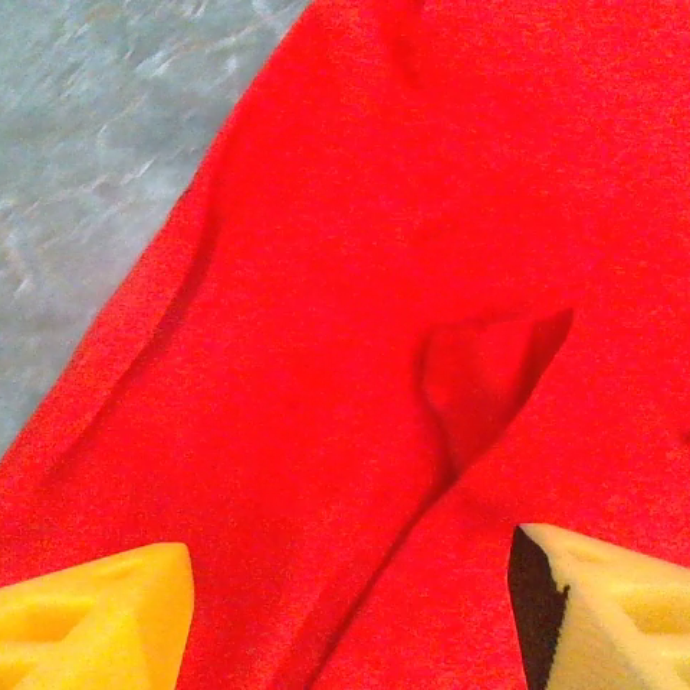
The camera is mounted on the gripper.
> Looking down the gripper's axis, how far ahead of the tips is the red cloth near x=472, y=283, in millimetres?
63 mm
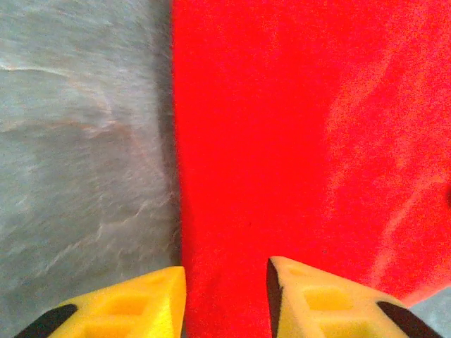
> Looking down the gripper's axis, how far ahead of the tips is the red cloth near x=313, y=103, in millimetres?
61 mm
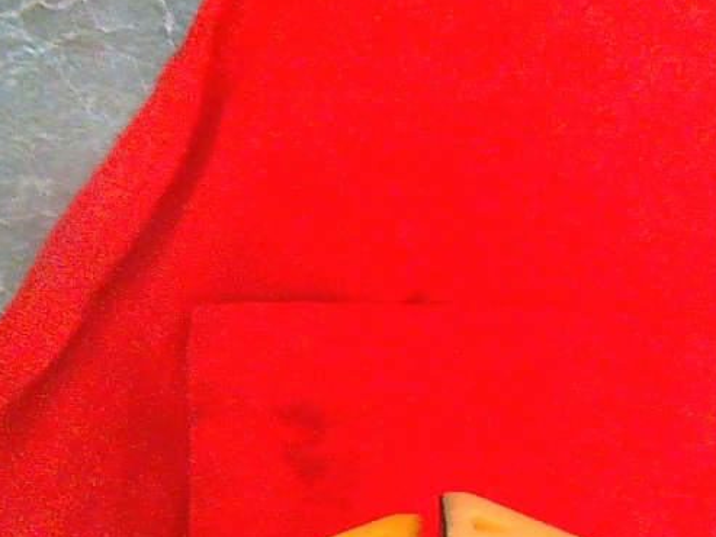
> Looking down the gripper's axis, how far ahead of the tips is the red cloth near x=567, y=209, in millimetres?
56 mm
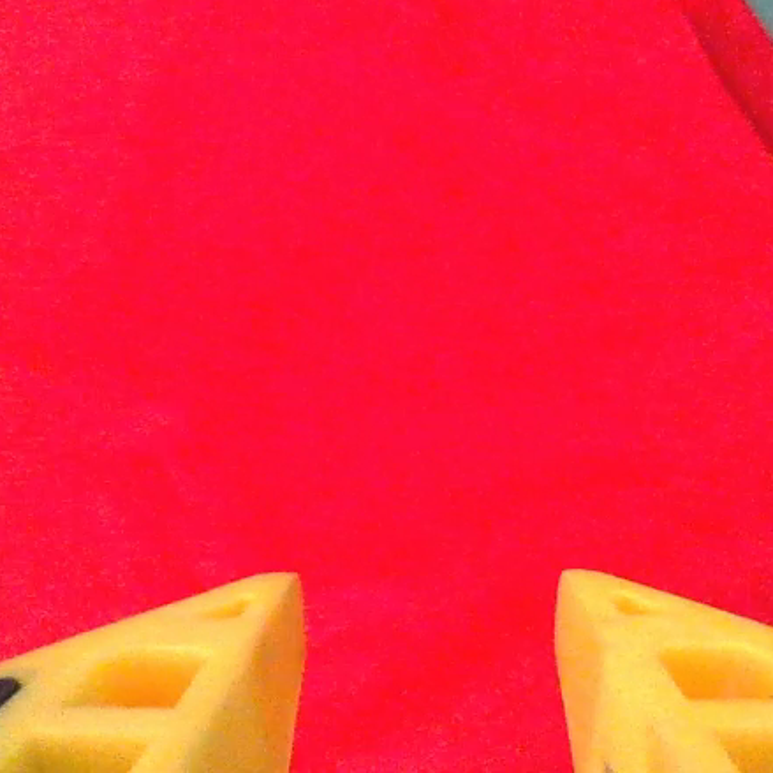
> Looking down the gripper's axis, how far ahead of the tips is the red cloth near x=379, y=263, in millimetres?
140 mm
